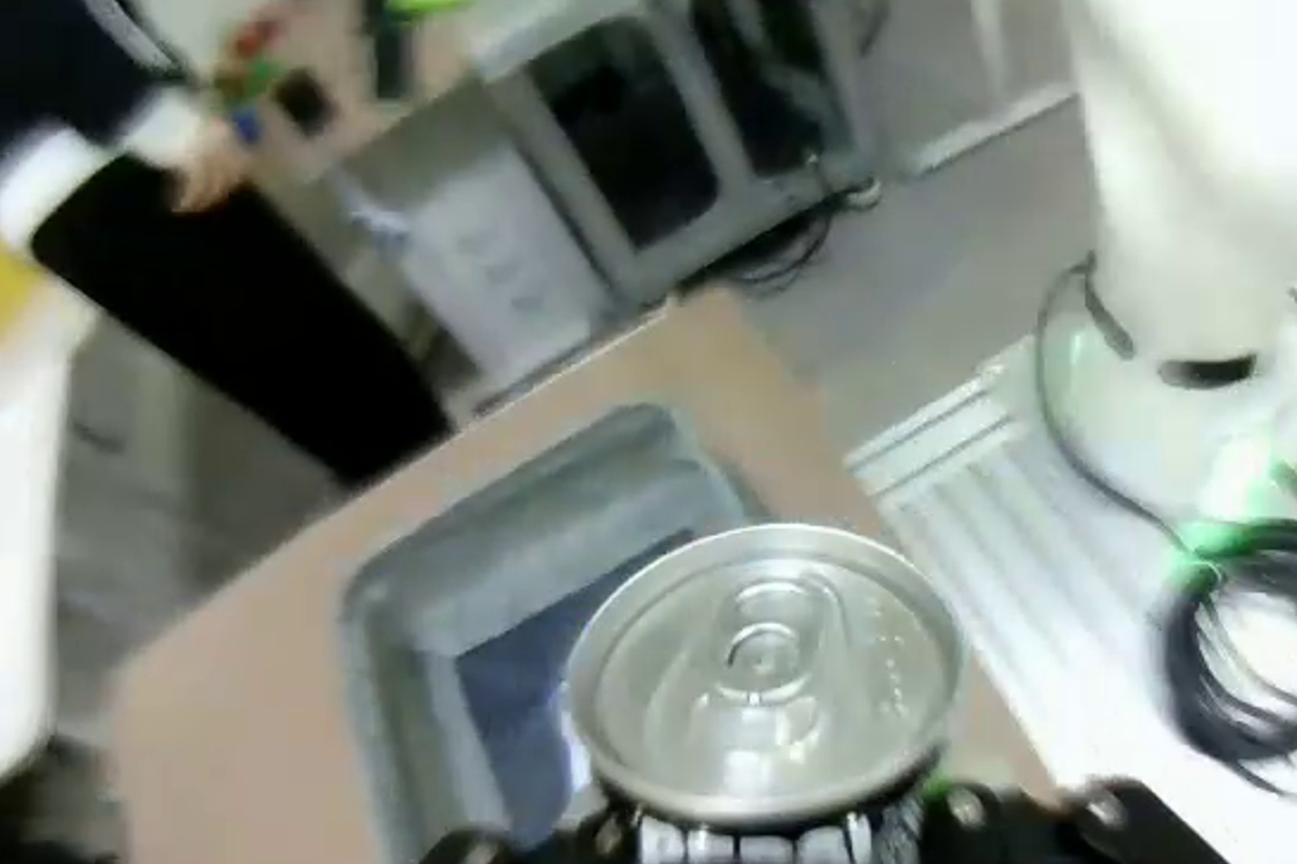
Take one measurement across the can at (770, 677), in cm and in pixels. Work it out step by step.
True span ≈ 5.1 cm
Edges: (574, 724), (961, 633)
Apparent span = √((961 - 574)² + (724 - 633)²) = 398 px
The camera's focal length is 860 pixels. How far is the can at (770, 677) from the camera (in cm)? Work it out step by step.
Depth = focal length · true span / apparent span = 860 · 5.1 / 398 = 11.0 cm
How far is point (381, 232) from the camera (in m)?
1.39
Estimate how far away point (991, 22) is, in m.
1.57
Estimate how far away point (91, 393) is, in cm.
167.2
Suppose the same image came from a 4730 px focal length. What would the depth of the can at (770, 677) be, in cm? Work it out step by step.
Depth = focal length · true span / apparent span = 4730 · 5.1 / 398 = 60.6 cm
